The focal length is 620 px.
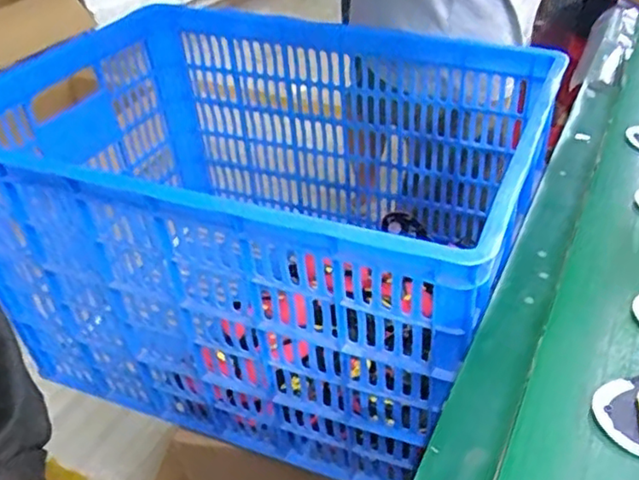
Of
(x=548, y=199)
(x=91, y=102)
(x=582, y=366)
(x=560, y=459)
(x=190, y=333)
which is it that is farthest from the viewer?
(x=91, y=102)

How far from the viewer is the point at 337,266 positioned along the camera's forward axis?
556 millimetres

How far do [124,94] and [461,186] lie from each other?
551 millimetres

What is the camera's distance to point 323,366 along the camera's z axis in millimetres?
659

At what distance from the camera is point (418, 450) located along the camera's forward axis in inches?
26.73

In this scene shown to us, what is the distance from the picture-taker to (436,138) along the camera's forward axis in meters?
0.932

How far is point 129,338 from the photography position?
30.64 inches

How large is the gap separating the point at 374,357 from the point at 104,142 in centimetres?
55.1

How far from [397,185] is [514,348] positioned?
0.558 metres

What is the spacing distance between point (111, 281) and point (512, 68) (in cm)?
57.4

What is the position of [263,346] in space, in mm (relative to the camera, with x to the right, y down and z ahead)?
(-60, 116, 684)

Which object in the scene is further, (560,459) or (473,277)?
(473,277)

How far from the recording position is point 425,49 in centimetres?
87.4

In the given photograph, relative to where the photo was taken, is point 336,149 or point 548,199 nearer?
point 548,199

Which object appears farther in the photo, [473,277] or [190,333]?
[190,333]

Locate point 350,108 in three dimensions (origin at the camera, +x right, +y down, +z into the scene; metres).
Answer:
(0.049, -0.203, 0.971)

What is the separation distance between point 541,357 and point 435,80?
51.7cm

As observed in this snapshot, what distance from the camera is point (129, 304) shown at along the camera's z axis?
2.414 feet

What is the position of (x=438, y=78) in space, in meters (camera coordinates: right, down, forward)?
(0.171, -0.231, 0.880)

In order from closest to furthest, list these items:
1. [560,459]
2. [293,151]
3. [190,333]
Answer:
[560,459]
[190,333]
[293,151]

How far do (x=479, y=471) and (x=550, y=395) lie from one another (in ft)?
0.285

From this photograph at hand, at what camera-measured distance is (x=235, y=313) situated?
0.667 metres

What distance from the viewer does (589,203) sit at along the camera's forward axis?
2.107ft
